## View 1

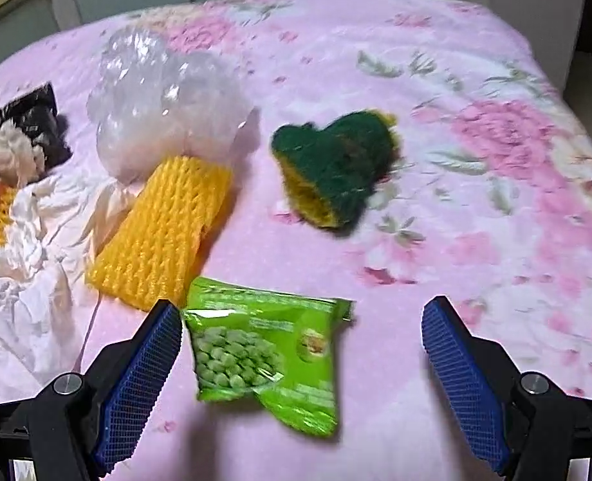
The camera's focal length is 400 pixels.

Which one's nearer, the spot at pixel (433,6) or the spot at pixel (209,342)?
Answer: the spot at pixel (209,342)
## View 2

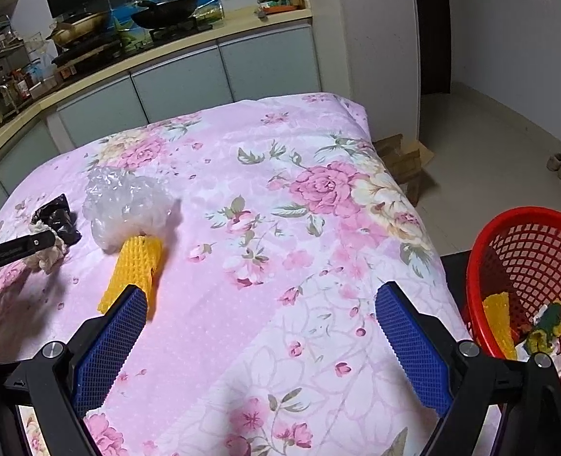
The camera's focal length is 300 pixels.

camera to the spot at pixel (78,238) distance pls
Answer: 29.7 cm
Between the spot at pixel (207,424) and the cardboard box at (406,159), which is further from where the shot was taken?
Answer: the cardboard box at (406,159)
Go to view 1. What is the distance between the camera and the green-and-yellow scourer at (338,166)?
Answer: 16.6 cm
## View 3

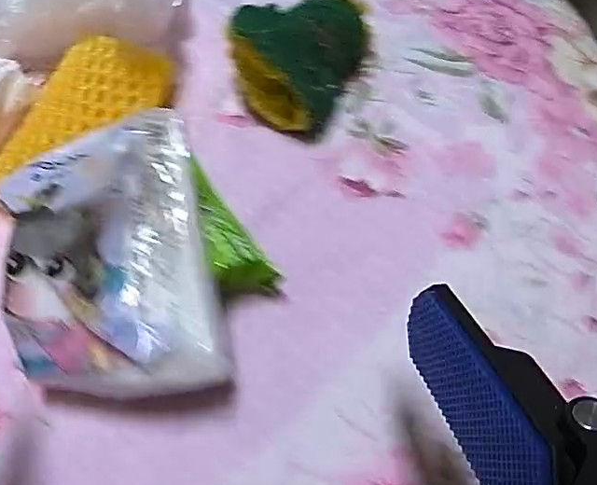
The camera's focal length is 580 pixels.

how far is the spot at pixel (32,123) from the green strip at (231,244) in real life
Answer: 9.1 cm
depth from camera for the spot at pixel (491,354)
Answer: 9.5 cm
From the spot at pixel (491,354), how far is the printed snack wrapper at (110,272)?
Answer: 8.6 cm
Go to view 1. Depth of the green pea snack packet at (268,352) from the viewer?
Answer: 12.4 cm
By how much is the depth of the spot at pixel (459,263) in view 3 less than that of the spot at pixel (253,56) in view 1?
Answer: 11.4 cm
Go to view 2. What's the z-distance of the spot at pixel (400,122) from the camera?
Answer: 107.6 cm
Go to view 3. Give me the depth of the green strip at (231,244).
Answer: 15.9 cm
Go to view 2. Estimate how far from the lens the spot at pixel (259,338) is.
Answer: 18.7 cm
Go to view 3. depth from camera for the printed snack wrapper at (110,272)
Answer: 13.1 cm
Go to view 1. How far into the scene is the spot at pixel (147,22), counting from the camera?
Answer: 37.7 cm
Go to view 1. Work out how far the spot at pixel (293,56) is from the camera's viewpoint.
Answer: 28.6 cm
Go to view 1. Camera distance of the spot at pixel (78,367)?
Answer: 14.5 cm
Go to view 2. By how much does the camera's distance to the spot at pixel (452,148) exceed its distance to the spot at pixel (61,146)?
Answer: 40.0 cm
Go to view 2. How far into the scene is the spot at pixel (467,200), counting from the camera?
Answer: 113.3 cm
